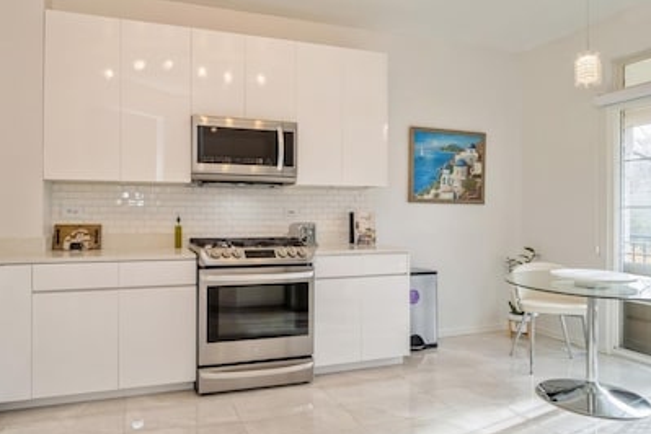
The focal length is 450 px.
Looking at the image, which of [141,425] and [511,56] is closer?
[141,425]

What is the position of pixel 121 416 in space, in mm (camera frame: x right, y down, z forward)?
(-1188, 1157, 2491)

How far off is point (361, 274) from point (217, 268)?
3.67 feet

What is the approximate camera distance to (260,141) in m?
3.23

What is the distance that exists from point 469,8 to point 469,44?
2.81 ft

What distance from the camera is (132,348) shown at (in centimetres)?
269

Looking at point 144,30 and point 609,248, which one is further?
point 609,248

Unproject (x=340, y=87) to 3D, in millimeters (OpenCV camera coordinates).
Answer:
(101, -1037, 3594)

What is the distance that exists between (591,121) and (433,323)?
88.3 inches

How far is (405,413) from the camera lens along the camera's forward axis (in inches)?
106

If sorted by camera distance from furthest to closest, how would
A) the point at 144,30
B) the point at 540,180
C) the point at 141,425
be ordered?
the point at 540,180, the point at 144,30, the point at 141,425

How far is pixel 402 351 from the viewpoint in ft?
11.6

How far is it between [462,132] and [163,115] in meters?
2.87

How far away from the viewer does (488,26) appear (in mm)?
4082

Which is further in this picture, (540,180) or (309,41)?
(540,180)

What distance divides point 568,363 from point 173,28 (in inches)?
154

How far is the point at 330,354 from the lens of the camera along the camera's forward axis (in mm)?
3283

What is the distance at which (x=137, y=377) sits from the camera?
107 inches

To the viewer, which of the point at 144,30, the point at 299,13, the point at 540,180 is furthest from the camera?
the point at 540,180

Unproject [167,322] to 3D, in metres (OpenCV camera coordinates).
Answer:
(-1.02, 0.67, 2.77)

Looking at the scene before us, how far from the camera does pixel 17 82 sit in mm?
2678

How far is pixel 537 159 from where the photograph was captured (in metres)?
4.63

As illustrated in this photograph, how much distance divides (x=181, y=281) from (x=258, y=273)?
498 millimetres
